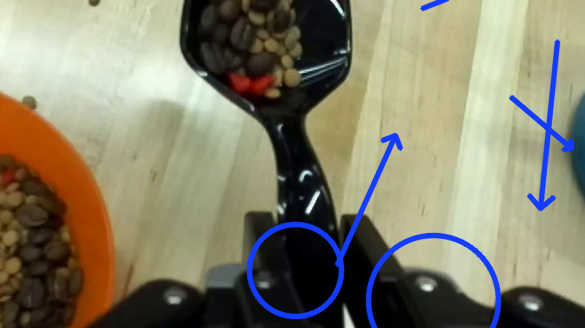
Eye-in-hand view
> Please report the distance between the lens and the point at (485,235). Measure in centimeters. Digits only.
30.1
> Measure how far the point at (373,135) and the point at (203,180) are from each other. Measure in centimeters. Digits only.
8.6
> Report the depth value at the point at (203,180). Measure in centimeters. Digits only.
25.3
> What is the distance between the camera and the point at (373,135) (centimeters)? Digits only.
29.2
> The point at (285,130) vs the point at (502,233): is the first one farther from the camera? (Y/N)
N
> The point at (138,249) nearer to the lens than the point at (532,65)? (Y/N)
Y
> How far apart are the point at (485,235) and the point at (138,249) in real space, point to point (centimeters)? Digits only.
16.4
